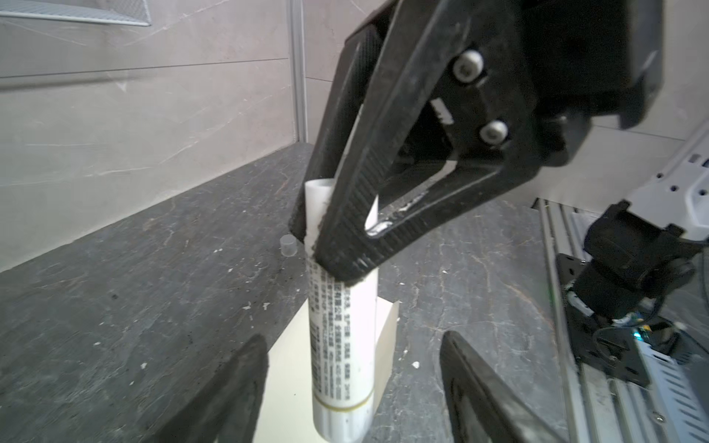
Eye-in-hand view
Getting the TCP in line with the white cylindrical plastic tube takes 0.4cm left and 2.7cm up.
